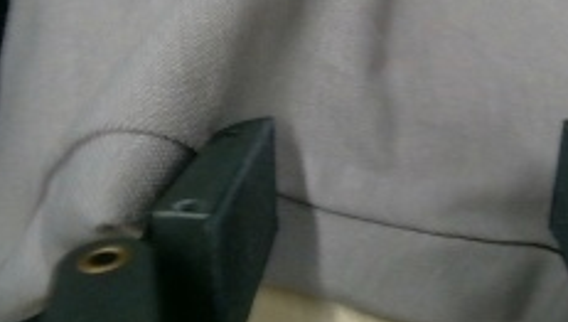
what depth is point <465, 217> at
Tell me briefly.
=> Looks like 9.0 cm.
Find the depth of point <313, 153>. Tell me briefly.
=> Point <313, 153> sits about 9.8 cm away.
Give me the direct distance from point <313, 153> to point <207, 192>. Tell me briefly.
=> I'd say 3.2 cm.
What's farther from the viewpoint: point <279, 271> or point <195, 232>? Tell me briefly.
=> Point <279, 271>, by depth.
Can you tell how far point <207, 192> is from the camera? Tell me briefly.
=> The depth is 6.9 cm.
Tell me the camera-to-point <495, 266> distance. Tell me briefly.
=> It's 8.7 cm away.
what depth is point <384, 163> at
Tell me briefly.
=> Somewhere near 9.6 cm.
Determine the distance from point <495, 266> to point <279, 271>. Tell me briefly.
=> My estimate is 3.7 cm.
